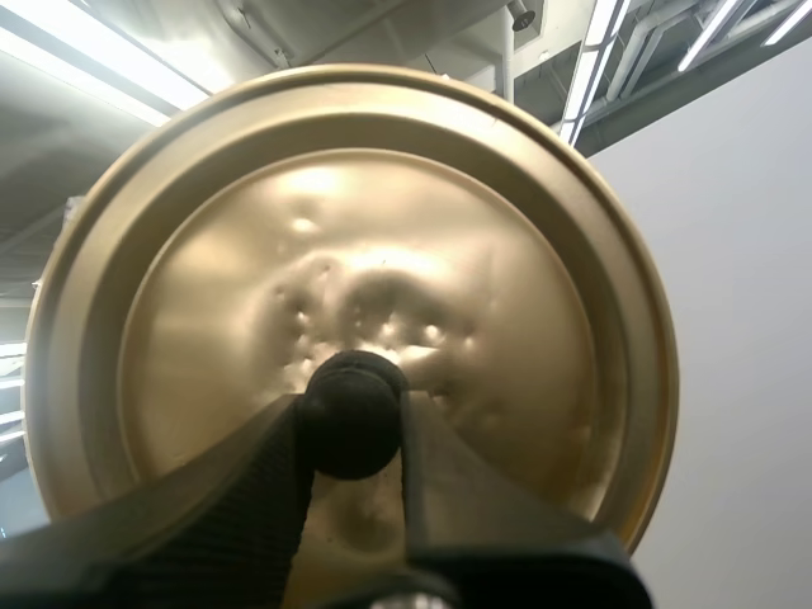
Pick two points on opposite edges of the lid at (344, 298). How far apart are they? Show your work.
True size ≈ 17.1 cm
Edge pixels: (44, 282), (667, 316)
Size in pixels = sqrt((667 - 44)^2 + (316 - 282)^2) = 624 px
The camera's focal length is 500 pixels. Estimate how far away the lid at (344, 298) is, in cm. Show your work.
Depth = focal length * true size / size in pixels = 500 * 17.1 / 624 = 13.7 cm
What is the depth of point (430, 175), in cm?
14.5
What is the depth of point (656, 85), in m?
4.796
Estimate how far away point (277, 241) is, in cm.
14.3
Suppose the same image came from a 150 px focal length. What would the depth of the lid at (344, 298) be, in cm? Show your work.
Depth = focal length * true size / size in pixels = 150 * 17.1 / 624 = 4.1 cm
